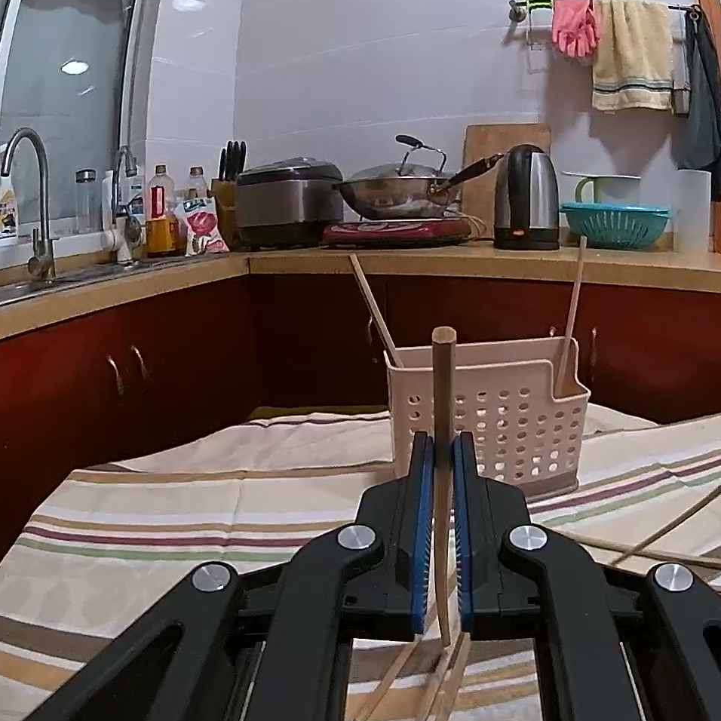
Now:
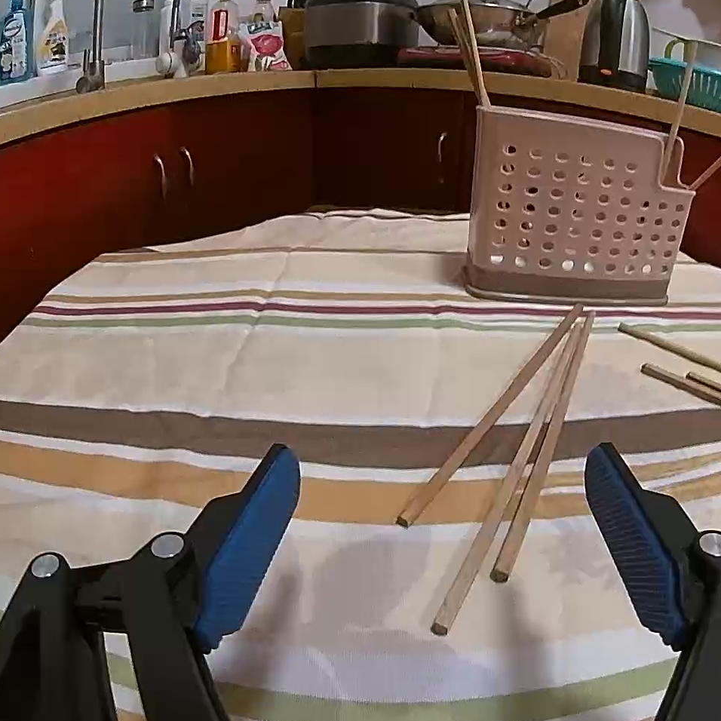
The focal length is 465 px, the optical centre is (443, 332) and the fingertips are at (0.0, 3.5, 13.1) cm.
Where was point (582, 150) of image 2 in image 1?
[477, 388]
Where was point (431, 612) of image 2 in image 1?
out of view
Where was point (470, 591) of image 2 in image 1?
out of view
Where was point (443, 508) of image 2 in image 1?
[385, 710]
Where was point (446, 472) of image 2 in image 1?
[386, 684]
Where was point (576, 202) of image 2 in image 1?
[477, 432]
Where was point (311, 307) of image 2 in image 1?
[268, 541]
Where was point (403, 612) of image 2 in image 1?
out of view
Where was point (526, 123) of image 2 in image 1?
[424, 376]
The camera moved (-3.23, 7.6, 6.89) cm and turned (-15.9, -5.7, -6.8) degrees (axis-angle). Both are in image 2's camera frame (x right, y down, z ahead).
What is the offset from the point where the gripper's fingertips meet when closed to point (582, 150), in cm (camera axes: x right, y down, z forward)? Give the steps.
In image 1: (477, 388)
Lens distortion: too large to triangulate
Depth by eye ≈ 30.2 cm
Right of the camera ≈ 9.9 cm
Down from the camera ≈ -12.9 cm
From the fingertips = (right, down, depth) - fingertips = (9.9, -12.9, 30.2) - (0.0, 3.5, 13.1) = (9.9, -16.4, 17.1) cm
Between the fingers? no
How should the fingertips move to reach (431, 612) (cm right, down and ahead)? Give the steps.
In image 1: out of view, so can't triangulate
Depth by eye ≈ 14.5 cm
Right of the camera ≈ -0.4 cm
Down from the camera ≈ 10.0 cm
From the fingertips = (right, down, depth) - fingertips = (-0.4, 10.0, 14.5) - (0.0, 3.5, 13.1) = (-0.4, 6.5, 1.4) cm
Between the fingers? no
